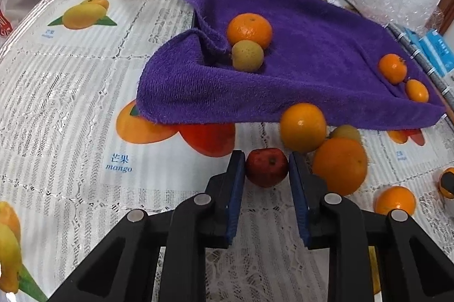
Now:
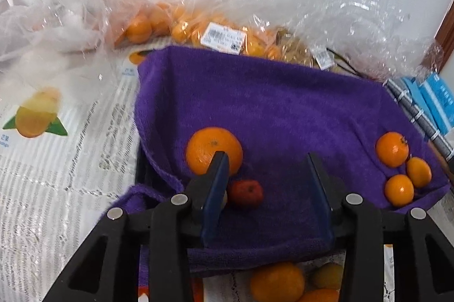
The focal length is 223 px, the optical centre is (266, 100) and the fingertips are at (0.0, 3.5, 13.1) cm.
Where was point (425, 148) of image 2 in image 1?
[422, 76]
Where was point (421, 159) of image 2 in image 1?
[419, 82]
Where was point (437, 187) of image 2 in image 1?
[434, 107]
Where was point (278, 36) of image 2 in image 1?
out of view
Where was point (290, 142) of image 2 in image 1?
[307, 46]
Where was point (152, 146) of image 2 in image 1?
[204, 15]
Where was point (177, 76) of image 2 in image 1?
out of view
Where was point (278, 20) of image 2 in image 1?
out of view
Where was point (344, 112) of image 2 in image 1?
[350, 37]
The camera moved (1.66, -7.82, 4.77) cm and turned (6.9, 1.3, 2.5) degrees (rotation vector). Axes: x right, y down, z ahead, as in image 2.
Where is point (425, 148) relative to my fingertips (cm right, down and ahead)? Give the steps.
Same point in image 1: (422, 76)
Lens distortion: too large to triangulate
Estimated depth ~ 24.1 cm
Right of the camera ~ 21.6 cm
Down from the camera ~ 6.5 cm
Offset = (right, down, depth) - fingertips = (21.6, 6.5, 24.1) - (0.0, 3.5, 13.1) = (21.6, 3.0, 11.0) cm
Is that point where the fingertips would close? no
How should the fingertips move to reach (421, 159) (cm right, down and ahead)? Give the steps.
Same point in image 1: (419, 82)
Lens distortion: too large to triangulate
Estimated depth ~ 22.1 cm
Right of the camera ~ 19.3 cm
Down from the camera ~ 7.4 cm
Offset = (right, down, depth) - fingertips = (19.3, 7.4, 22.1) - (0.0, 3.5, 13.1) = (19.3, 3.9, 9.0) cm
Is that point where the fingertips would close? no
